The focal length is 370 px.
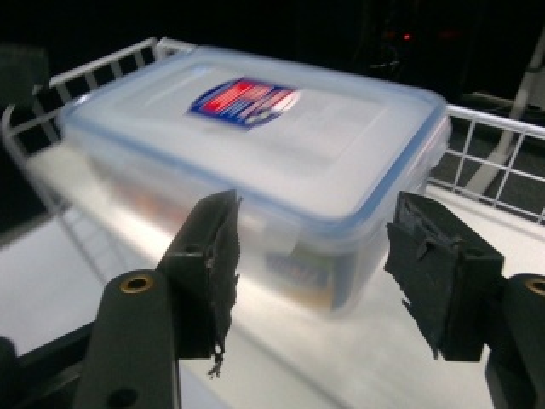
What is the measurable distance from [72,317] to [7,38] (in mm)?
447

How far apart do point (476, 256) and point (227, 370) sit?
33.1 centimetres

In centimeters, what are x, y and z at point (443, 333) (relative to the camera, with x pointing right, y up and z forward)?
(3.5, -2.7, 7.5)

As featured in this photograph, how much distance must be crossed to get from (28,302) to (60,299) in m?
0.04

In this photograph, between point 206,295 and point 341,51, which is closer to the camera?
point 206,295

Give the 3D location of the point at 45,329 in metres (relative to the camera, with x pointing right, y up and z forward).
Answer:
(-0.257, -0.142, 0.420)

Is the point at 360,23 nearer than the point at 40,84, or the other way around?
the point at 40,84

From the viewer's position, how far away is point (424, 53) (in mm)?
1681

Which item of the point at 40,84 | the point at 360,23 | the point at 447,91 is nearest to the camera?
the point at 40,84

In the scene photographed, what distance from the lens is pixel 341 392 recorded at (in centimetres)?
32.6

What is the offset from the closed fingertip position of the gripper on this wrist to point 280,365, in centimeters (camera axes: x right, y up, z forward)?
(-0.3, -14.6, 23.8)

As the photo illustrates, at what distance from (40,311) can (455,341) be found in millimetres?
490

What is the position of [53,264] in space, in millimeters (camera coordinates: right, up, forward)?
(-289, -80, 493)

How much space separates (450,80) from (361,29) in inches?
22.88

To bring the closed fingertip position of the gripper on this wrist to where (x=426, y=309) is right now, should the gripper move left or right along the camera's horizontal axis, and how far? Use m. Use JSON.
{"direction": "right", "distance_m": 0.023}

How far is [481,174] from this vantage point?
4.948ft

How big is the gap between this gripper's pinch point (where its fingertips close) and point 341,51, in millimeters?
1327

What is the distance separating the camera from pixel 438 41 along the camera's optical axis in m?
1.57

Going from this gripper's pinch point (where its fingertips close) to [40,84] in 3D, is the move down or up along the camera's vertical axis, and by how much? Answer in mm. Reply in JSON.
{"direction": "up", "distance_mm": 81}

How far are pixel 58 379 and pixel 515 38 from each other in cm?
204.4

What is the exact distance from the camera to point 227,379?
0.35 m

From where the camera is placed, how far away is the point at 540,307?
0.06 metres

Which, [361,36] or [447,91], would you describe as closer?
[361,36]

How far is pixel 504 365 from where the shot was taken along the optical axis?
0.07 m

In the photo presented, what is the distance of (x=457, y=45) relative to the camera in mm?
1478

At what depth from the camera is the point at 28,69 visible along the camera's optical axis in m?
0.21

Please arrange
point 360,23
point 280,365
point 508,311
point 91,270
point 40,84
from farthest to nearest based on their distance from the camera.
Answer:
point 360,23 → point 91,270 → point 280,365 → point 40,84 → point 508,311
